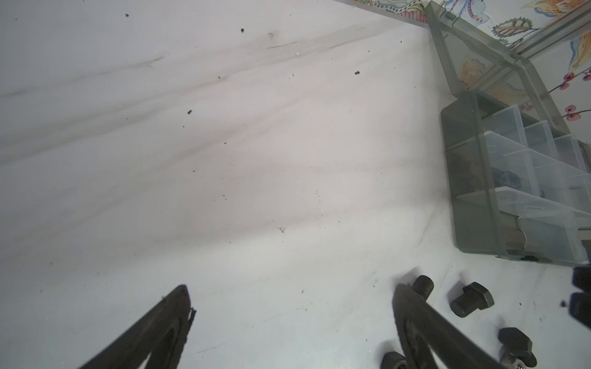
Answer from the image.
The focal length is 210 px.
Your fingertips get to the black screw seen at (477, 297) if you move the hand 19.9 centimetres to the right, 11.8 centimetres down and 8.2 centimetres forward.
